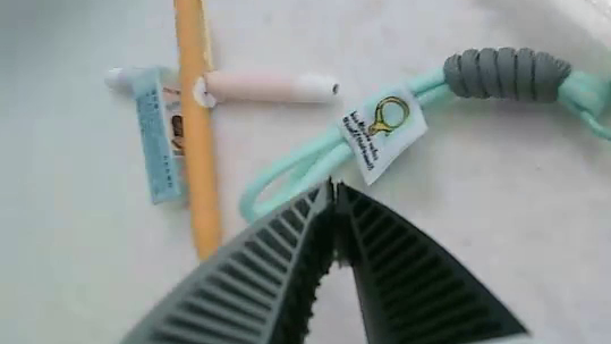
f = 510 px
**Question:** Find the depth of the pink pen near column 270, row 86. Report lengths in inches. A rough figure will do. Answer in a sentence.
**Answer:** The pink pen near column 270, row 86 appears at a camera distance of 8in.

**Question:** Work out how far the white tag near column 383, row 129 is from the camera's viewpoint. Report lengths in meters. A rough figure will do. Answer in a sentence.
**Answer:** The white tag near column 383, row 129 lies at roughly 0.15m from the camera.

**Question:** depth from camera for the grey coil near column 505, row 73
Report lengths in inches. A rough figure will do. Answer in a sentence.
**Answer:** In camera coordinates, the grey coil near column 505, row 73 has a depth of 6in.

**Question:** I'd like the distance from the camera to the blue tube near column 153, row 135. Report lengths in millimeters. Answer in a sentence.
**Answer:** The estimated depth of the blue tube near column 153, row 135 from the camera is 198mm.

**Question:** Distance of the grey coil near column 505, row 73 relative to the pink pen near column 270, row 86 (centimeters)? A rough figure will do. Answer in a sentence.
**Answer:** The straight-line distance between the pink pen near column 270, row 86 and the grey coil near column 505, row 73 is 9cm.

